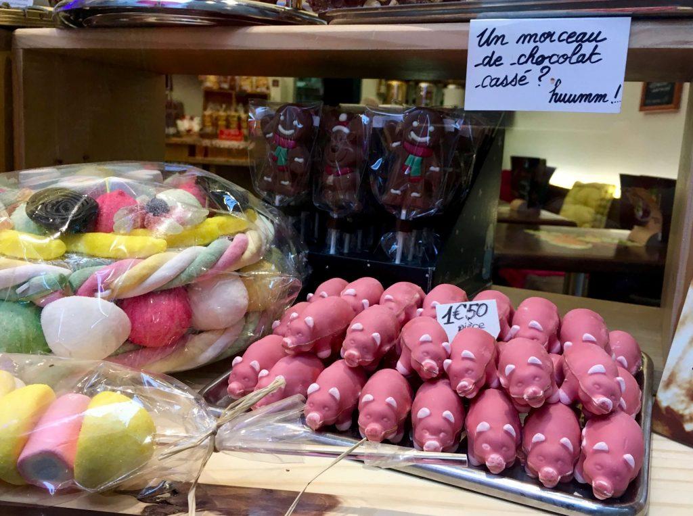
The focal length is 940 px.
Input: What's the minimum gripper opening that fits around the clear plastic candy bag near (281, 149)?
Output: ~6.8 centimetres
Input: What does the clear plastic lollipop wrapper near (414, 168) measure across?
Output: ~9.5 centimetres
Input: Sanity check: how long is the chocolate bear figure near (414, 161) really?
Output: ~11.1 centimetres
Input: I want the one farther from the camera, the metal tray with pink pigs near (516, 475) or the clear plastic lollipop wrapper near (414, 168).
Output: The clear plastic lollipop wrapper
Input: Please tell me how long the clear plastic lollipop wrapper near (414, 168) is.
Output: ~15.9 centimetres
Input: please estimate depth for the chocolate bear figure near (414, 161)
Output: ~93.2 centimetres
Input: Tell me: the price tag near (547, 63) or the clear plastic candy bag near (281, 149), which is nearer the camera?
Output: The price tag
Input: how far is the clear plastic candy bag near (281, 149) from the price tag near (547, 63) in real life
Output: ~30.6 centimetres
